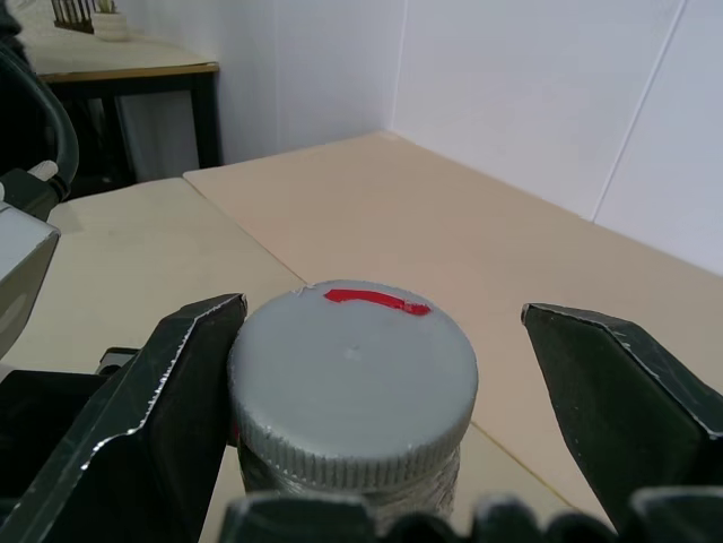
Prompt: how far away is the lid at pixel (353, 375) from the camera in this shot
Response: around 3.0 inches

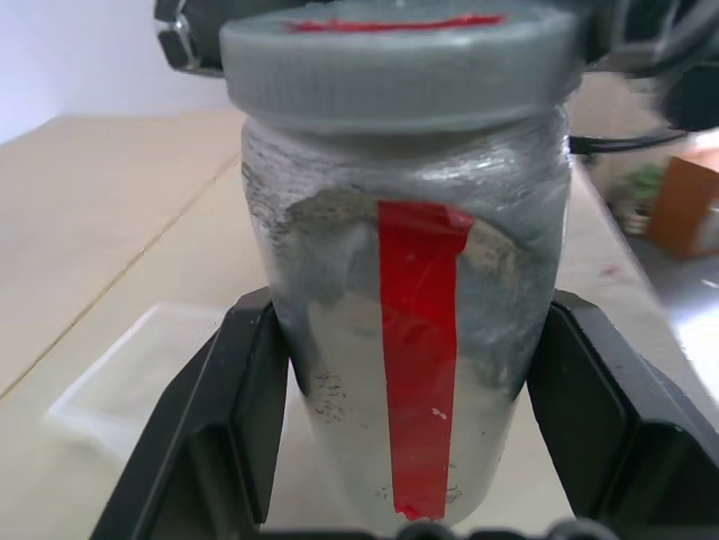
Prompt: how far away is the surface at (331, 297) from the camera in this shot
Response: around 2.6 inches

